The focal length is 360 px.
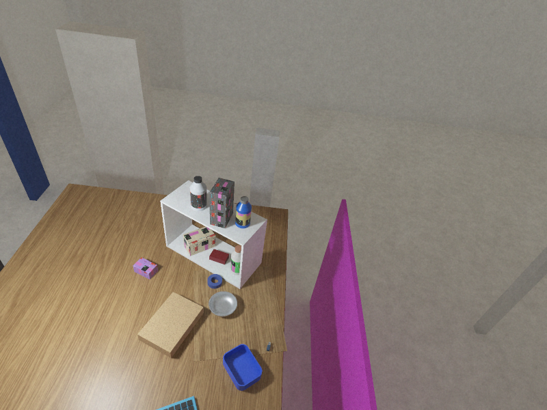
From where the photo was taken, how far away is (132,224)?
1696 mm

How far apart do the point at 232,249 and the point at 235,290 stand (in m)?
0.21

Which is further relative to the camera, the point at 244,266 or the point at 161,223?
the point at 161,223

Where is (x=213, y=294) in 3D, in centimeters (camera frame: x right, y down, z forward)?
(-23.7, 35.5, 142.4)

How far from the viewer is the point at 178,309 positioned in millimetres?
1350

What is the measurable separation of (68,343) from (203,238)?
613mm

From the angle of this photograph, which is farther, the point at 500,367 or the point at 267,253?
the point at 500,367

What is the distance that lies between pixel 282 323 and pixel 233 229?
0.41 meters

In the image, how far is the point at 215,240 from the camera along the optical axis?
161.1cm

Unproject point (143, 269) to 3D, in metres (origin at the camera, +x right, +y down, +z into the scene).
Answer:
(-0.530, 0.263, 1.465)

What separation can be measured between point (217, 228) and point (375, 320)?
5.058 feet

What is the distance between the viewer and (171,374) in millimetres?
1213

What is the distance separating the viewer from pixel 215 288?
4.855 ft

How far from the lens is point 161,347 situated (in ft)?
4.05

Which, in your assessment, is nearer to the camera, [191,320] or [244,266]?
[191,320]

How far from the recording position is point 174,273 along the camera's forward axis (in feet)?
4.97

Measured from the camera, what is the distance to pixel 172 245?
1616 millimetres

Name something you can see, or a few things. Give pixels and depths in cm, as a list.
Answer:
- box (199, 240): 155.5 cm
- block (219, 256): 156.7 cm
